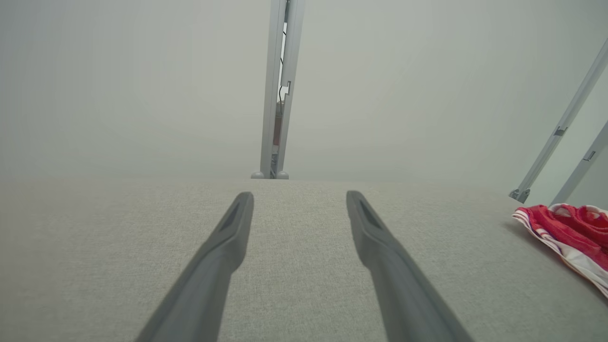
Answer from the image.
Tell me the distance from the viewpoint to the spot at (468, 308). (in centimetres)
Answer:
Approximately 21.3 centimetres.
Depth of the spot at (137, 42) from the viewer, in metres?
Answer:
Approximately 0.474 metres.
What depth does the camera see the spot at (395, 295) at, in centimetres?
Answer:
Approximately 6.2 centimetres.
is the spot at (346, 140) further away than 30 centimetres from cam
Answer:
Yes.
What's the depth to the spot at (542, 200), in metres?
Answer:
Approximately 0.885 metres.
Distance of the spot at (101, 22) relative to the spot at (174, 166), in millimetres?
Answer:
Approximately 341 millimetres.
